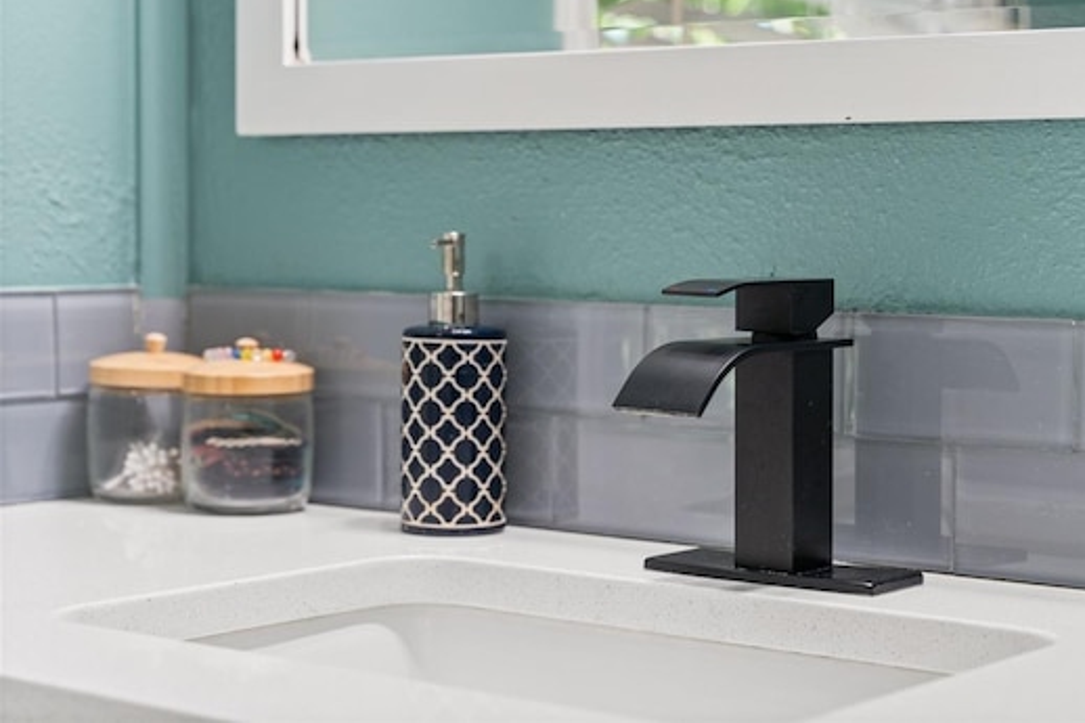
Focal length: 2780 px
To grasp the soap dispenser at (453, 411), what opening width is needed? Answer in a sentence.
Side to side, the width of the soap dispenser at (453, 411) is about 6 cm.

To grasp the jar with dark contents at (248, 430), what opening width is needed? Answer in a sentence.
Side to side, the width of the jar with dark contents at (248, 430) is about 8 cm.

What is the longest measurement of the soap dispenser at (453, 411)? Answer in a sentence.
Taking its longest dimension, the soap dispenser at (453, 411) measures about 18 cm.

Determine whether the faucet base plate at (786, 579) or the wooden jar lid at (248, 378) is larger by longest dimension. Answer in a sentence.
Of the faucet base plate at (786, 579) and the wooden jar lid at (248, 378), the object with the longer maximum extent is the faucet base plate.

